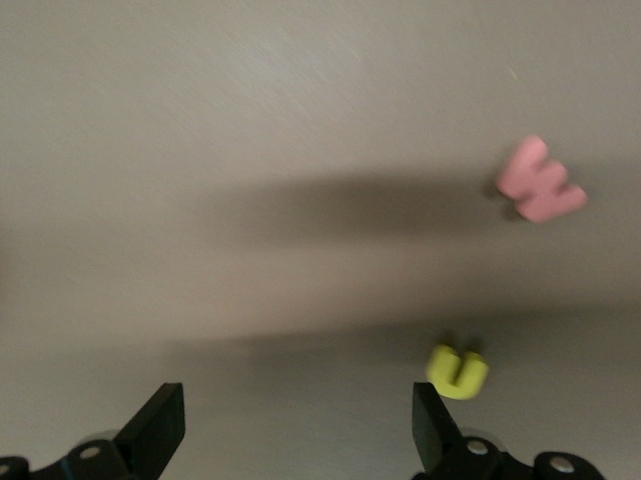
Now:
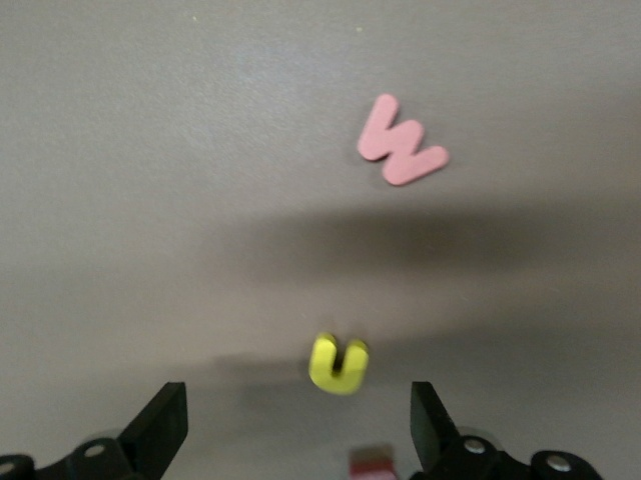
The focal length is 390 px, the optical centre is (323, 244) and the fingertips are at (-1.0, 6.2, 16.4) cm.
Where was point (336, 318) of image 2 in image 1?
[456, 332]
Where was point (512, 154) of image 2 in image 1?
out of view
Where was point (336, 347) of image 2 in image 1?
[457, 359]
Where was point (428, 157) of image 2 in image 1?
[568, 198]
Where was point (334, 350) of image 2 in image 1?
[455, 362]
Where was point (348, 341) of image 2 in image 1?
[465, 353]
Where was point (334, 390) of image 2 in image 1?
[449, 395]
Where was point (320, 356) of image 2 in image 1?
[439, 365]
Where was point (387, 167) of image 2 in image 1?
[527, 205]
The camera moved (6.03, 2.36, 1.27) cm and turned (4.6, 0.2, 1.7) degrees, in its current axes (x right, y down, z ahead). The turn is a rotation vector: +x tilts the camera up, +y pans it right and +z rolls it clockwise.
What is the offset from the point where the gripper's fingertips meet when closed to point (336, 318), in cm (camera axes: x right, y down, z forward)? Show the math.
Match in image 1: (456, 332)
Lens distortion: small
Without the rotation = (456, 332) rotated by (-4.6, -0.2, -1.7) degrees = (460, 361)
Shift in x = 460 - 336 = 124 px
Pixels from centre = 460 - 323 = 137 px
Depth = (focal length * move right - pixels from centre * move ahead) / shift = (390 * 6.03 - 137 * 1.27) / 124 = (2351.7 - 173.99) / 124 = 2177.71 / 124 = 17.6 cm
Right of the camera = (x - centre x) * depth / focal length = (336 - 323) * 17.6 / 390 = 0.6 cm
Down from the camera = (y - centre y) * depth / focal length = (318 - 244) * 17.6 / 390 = 3.3 cm
Offset = (right, down, depth) - fingertips = (0.6, 3.3, 17.6) - (-1.0, 6.2, 16.4) = (1.6, -2.9, 1.2) cm
Would closing now pinch that exact spot? no
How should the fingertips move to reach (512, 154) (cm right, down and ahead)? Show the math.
Match in image 1: out of view, so can't triangulate
Depth by eye ≈ 15.5 cm
Right of the camera = (x - centre x) * depth / focal length = (512 - 323) * 15.5 / 390 = 7.5 cm
Down from the camera = (y - centre y) * depth / focal length = (154 - 244) * 15.5 / 390 = -3.6 cm
Offset = (right, down, depth) - fingertips = (7.5, -3.6, 15.5) - (-1.0, 6.2, 16.4) = (8.5, -9.8, -0.9) cm
Would closing now pinch that exact spot? no
